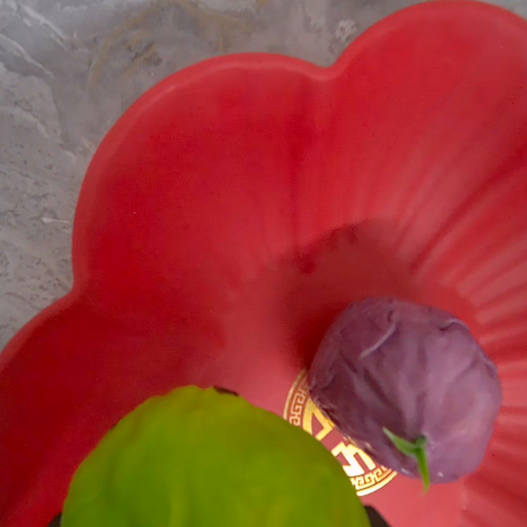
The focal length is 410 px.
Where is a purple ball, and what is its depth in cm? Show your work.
Pixel: (403, 379)
Edges: (376, 460), (440, 310)
Size in pixels = sqrt((440 - 376)^2 + (460 - 310)^2) = 163 px
True size ≈ 4.8 cm
Distance = focal length * true size / size in pixels = 410 * 4.8 / 163 = 12.1 cm
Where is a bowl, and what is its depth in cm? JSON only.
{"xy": [427, 172], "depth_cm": 14.9}
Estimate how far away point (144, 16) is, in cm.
15.3
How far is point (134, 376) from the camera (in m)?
0.14
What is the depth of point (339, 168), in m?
0.14
